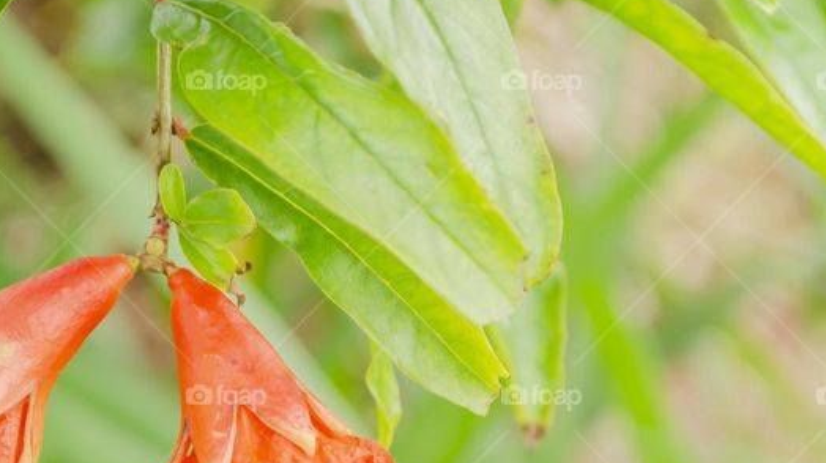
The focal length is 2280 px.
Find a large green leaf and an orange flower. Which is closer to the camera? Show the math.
Large green leaf: pixel (355, 153), depth ≈ 27.3 cm
Orange flower: pixel (248, 449), depth ≈ 30.2 cm
Comparison: 27.3 < 30.2
Closer: large green leaf
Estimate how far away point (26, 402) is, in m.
0.302
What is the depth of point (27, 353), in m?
0.304
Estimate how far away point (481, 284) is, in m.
0.272
